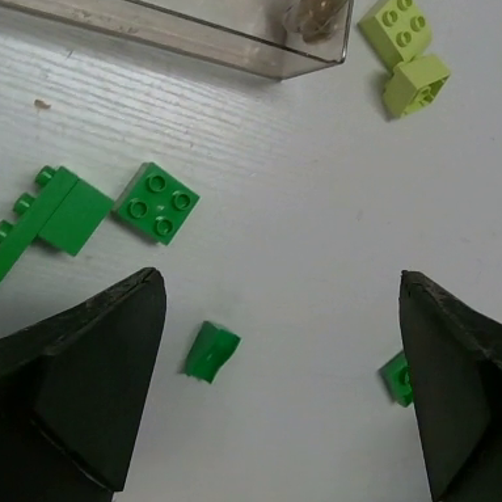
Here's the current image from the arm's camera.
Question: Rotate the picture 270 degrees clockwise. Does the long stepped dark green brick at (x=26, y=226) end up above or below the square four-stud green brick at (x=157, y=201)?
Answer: below

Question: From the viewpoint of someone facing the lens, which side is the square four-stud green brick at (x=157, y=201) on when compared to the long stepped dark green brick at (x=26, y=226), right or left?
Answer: left

